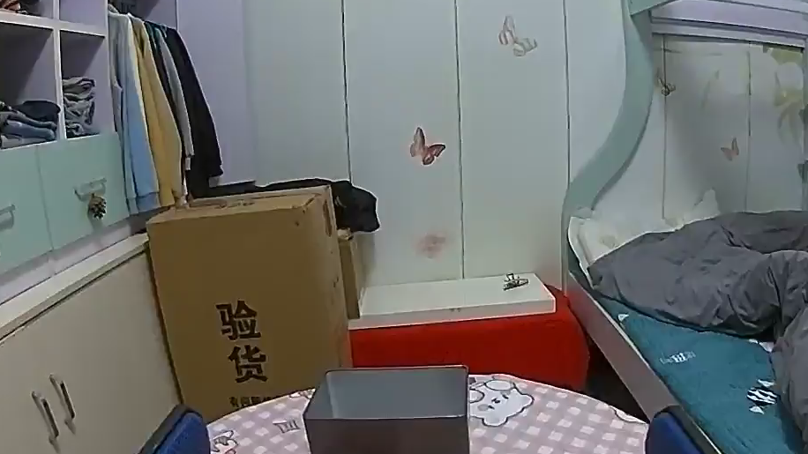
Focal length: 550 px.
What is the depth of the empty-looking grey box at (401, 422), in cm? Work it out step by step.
True size ≈ 14.2 cm
Edges: (303, 424), (468, 422)
Size in pixels = √((468 - 303)² + (424 - 422)²) = 165 px
Distance from the camera = focal length × true size / size in pixels = 550 × 14.2 / 165 = 47.3 cm
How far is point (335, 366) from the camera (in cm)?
135.8
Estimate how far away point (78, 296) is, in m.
0.958
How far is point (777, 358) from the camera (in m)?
1.082
